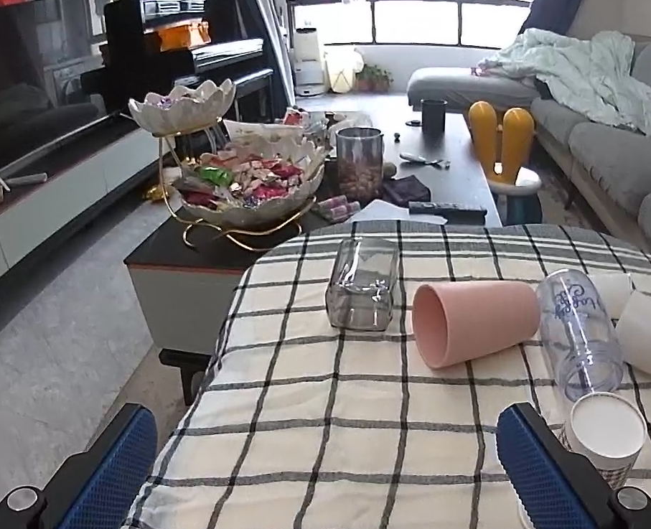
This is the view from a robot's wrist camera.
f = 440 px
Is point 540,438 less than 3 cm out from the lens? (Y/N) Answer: N
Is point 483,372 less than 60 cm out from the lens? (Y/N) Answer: Y
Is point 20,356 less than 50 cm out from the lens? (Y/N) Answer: N
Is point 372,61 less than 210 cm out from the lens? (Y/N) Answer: N
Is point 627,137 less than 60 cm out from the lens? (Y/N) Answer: N
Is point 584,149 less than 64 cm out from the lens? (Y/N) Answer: N
